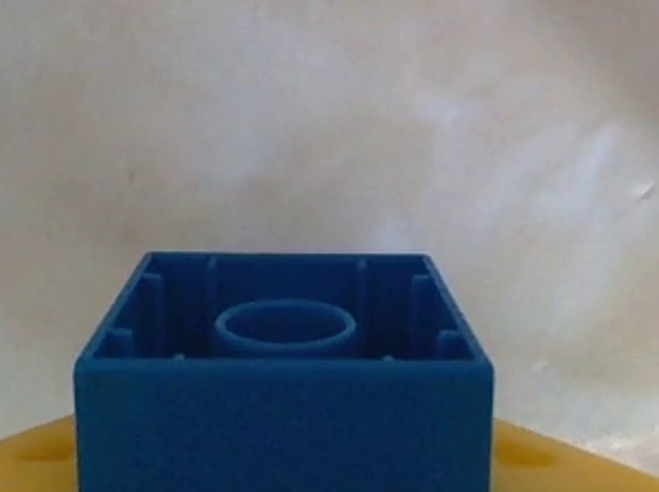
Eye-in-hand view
what depth is pixel (101, 64) at
4.3 in
What depth does the camera see pixel (241, 191) at?
4.5 in
depth from camera for pixel (108, 7)
4.3 in
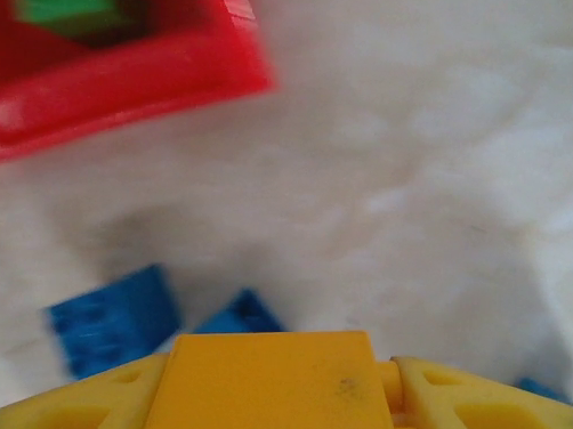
what depth is pixel (346, 49) at
6.8 in
What depth does the camera see pixel (71, 24) at?
6.2 in
depth from camera for pixel (470, 71)
6.6 in
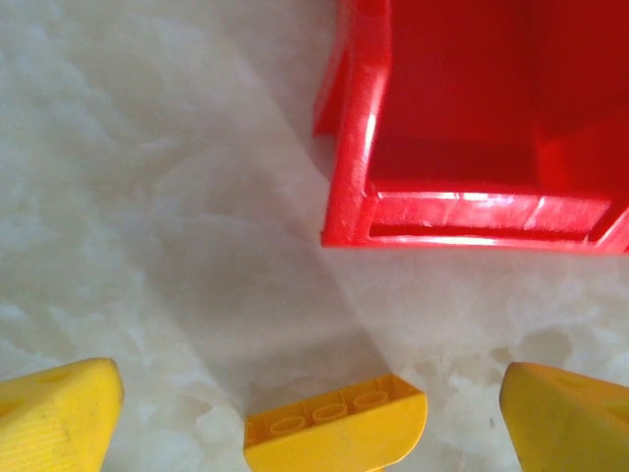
what depth is pixel (34, 206) at
6.0 in
What depth does the camera see pixel (286, 147) at?
6.7 in
depth from camera for pixel (139, 399)
5.8 in
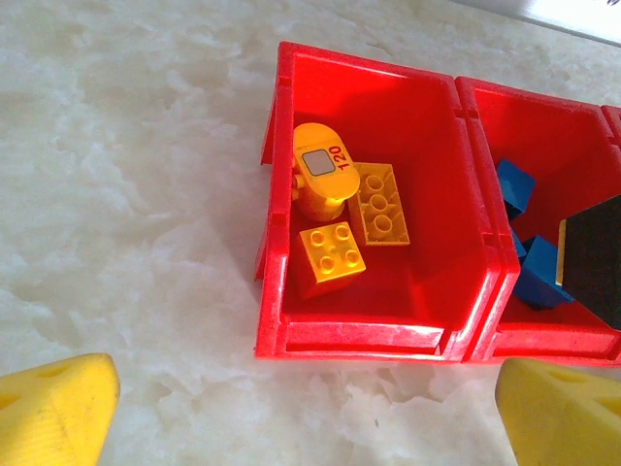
what depth is pixel (606, 299) at
6.5 in
What depth does the camera see pixel (375, 115) at?
10.6 in
depth from camera for pixel (549, 40)
17.9 in
